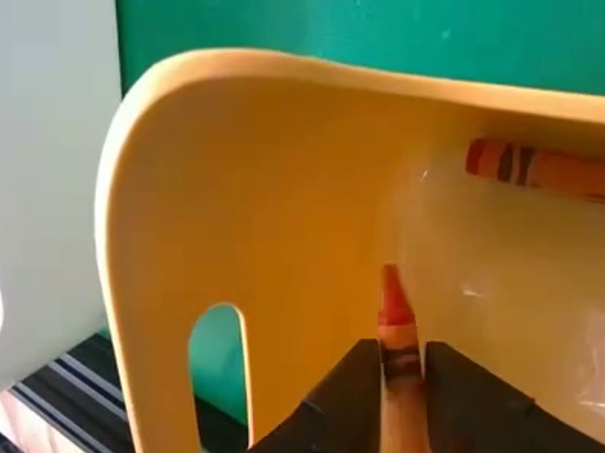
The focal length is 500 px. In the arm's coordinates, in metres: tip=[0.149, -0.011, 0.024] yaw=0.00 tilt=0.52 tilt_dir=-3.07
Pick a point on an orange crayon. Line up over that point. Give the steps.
Orange crayon: pixel (396, 327)
Where the gripper would land: (458, 302)
Offset right in the image ≈ 0.001 m
Offset up in the image ≈ 0.013 m (measured in the arm's xy plane; from this camera angle, the point appears below the landing spot)
Image right, in the arm's axes = (cos(yaw), sin(yaw)) = (cos(0.00), sin(0.00)) = (1.000, 0.000)
Image up, in the arm's axes = (-sin(yaw), cos(yaw)) = (0.000, 1.000)
Move = offset right × image right + offset up × image up = 0.001 × (1.000, 0.000) + 0.013 × (0.000, 1.000) = (0.001, 0.013) m
Target = tip + move = (0.149, -0.011) + (0.001, 0.013) = (0.150, 0.002) m
Length of the move = √(0.001² + 0.013²) = 0.013 m
Lined up already (within 0.02 m)? 0.013 < 0.02, so yes
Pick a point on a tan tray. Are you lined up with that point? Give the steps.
Tan tray: pixel (247, 195)
Where the gripper would land: (458, 302)
Offset right in the image ≈ -0.025 m
Offset up in the image ≈ 0.038 m
Image right, in the arm's axes = (cos(yaw), sin(yaw)) = (cos(0.00), sin(0.00)) = (1.000, 0.000)
Image up, in the arm's axes = (-sin(yaw), cos(yaw)) = (0.000, 1.000)
Move = offset right × image right + offset up × image up = -0.025 × (1.000, 0.000) + 0.038 × (0.000, 1.000) = (-0.025, 0.038) m
Target = tip + move = (0.149, -0.011) + (-0.025, 0.038) = (0.124, 0.027) m
Length of the move = √((-0.025)² + 0.038²) = 0.045 m
Lined up (within 0.02 m)? 0.045 ≥ 0.02, so no
